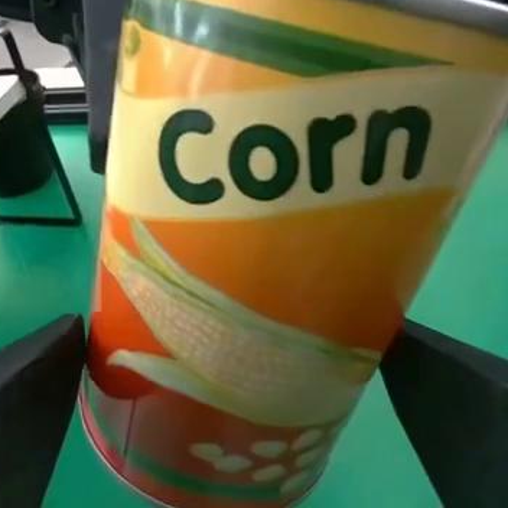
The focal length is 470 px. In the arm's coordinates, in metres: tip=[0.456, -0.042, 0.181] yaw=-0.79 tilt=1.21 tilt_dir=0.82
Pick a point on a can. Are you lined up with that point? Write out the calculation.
Can: pixel (273, 248)
Spot straight below the gripper: (233, 334)
Error right in the image ~ 0.006 m
Error up in the image ~ -0.018 m (measured in the arm's xy plane; from this camera angle, the point appears above the landing spot)
Image right, in the arm's axes = (cos(yaw), sin(yaw)) = (cos(-0.79), sin(-0.79)) = (0.704, -0.710)
Image up, in the arm's axes = (-sin(yaw), cos(yaw)) = (0.710, 0.704)
Move = error right * image right + error up * image up = 0.006 * (0.704, -0.710) + (-0.018) * (0.710, 0.704) = (-0.009, -0.017) m
Target = tip + move = (0.456, -0.042) + (-0.009, -0.017) = (0.447, -0.059) m
Distance to move = sqrt((-0.009)**2 + (-0.017)**2) = 0.019 m
Lined up (within 0.02 m)? 0.019 < 0.02, so yes
